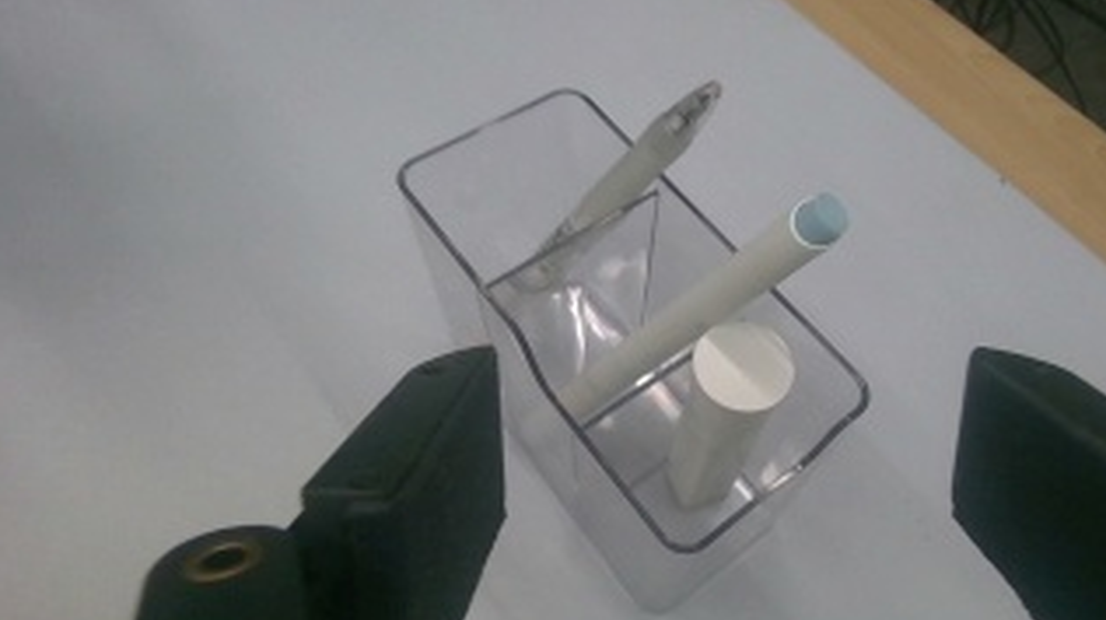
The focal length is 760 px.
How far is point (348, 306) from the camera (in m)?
0.300
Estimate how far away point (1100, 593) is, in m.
0.075
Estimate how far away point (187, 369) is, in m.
0.281
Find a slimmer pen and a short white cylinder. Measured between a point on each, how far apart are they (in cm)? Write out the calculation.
Slimmer pen: at (670, 131), depth ~ 19.6 cm
Short white cylinder: at (743, 366), depth ~ 20.0 cm
Difference across the image ~ 6.4 cm
Depth difference = 20.0 - 19.6 = 0.4 cm
Total distance = sqrt(difference across the image**2 + depth difference**2) = sqrt(6.4**2 + 0.4**2) = 6.4 cm
